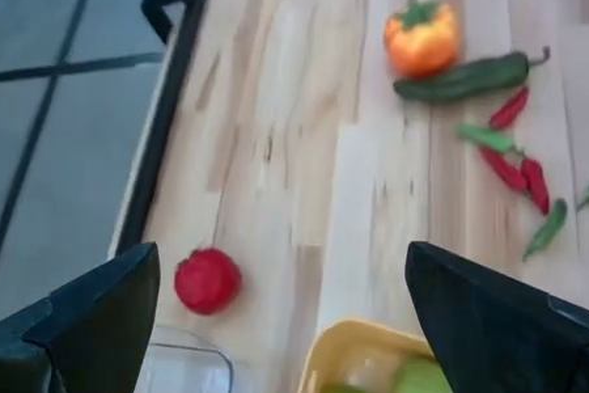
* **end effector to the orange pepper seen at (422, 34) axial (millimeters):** 363
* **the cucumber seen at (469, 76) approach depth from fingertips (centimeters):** 34.9
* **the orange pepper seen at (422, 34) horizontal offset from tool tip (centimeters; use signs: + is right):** 17.0
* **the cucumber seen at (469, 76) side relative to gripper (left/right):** right
